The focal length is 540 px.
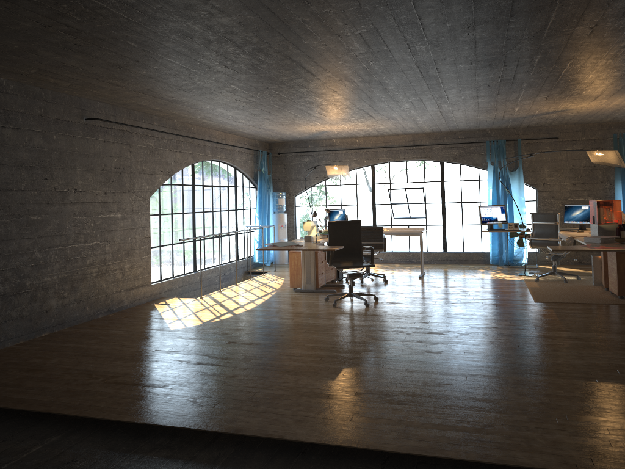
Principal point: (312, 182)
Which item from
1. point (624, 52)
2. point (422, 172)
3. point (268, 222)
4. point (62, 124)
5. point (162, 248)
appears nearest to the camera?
point (624, 52)

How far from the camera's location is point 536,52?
4678mm

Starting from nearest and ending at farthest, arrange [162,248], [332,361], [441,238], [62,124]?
[332,361] < [62,124] < [441,238] < [162,248]

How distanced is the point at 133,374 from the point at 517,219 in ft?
25.2

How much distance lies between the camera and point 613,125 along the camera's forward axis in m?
9.49

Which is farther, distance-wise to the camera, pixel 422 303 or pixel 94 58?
pixel 422 303

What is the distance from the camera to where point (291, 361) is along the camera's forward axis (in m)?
4.32

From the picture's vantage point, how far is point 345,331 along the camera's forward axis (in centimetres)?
525

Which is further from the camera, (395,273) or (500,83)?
(395,273)

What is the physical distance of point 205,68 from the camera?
492cm

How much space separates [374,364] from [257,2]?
9.18 ft

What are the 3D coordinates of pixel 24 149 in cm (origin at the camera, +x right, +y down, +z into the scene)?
(-283, -32, 529)

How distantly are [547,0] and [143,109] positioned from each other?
16.7 ft

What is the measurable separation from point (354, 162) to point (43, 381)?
7.68m

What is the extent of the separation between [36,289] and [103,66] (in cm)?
236

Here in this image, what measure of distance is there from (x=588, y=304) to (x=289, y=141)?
6554 millimetres

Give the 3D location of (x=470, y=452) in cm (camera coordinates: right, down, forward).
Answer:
(79, 136, 271)

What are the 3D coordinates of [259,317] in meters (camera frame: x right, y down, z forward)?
(-0.59, 1.51, 5.98)

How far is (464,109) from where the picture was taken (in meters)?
7.66

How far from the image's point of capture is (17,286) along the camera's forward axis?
515 centimetres

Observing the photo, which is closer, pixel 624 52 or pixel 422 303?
pixel 624 52

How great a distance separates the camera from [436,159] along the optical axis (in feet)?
34.1

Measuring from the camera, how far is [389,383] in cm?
376
